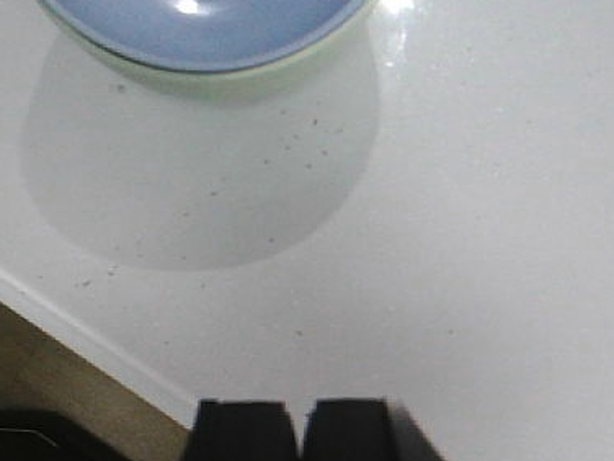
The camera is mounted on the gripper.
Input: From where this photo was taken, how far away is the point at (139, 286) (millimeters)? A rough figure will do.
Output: roughly 296 millimetres
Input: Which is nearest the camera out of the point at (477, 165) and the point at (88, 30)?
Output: the point at (88, 30)
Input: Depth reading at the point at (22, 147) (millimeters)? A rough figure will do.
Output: roughly 312 millimetres
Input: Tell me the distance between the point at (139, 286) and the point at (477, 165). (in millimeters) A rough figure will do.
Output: roughly 135 millimetres
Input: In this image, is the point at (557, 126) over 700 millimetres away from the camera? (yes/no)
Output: no
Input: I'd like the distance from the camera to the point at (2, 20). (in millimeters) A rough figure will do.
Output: roughly 328 millimetres
